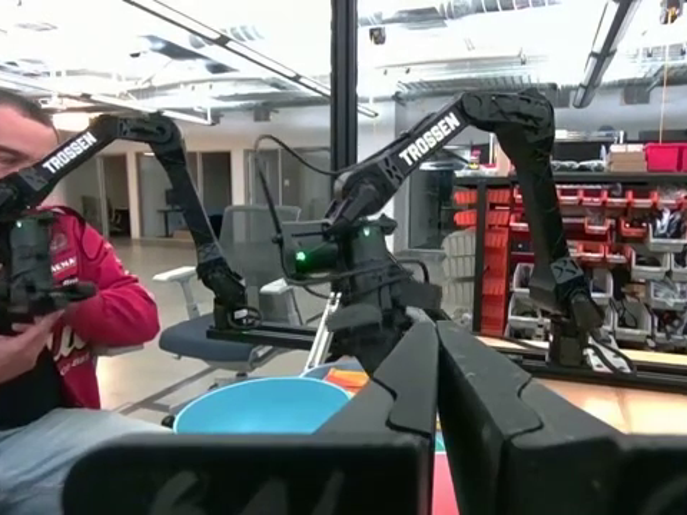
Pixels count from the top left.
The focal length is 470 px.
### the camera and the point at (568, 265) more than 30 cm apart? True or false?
True

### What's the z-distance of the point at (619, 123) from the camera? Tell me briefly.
The point at (619, 123) is at a depth of 416.1 cm.

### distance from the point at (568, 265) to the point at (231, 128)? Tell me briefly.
As the crow flies, the point at (568, 265) to the point at (231, 128) is 476.8 cm.

